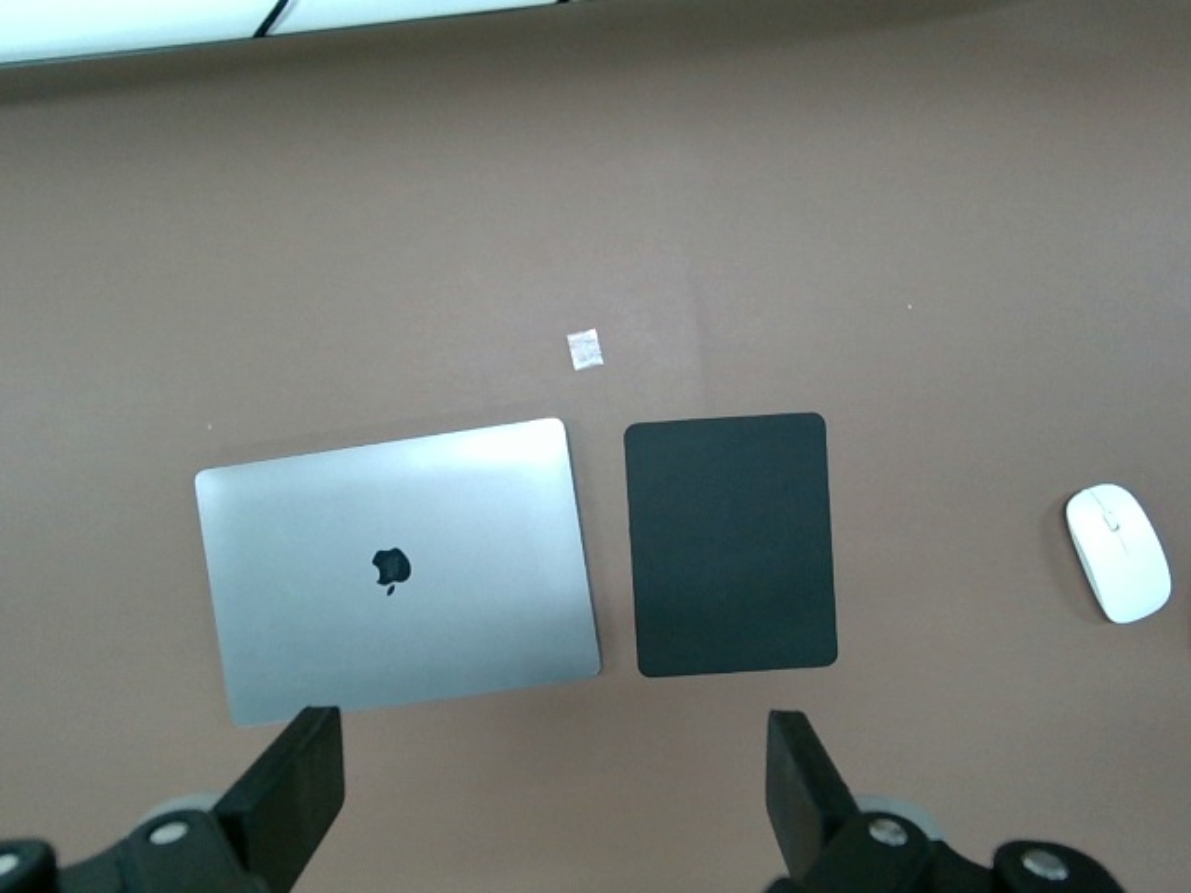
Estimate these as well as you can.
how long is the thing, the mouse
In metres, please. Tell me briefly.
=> My estimate is 0.109 m.
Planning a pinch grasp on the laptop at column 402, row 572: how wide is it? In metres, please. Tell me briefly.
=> Around 0.208 m across.
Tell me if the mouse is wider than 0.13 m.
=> No.
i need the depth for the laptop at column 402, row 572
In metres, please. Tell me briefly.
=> 0.576 m or so.
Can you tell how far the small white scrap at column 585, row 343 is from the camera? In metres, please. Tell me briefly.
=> Roughly 0.585 m.
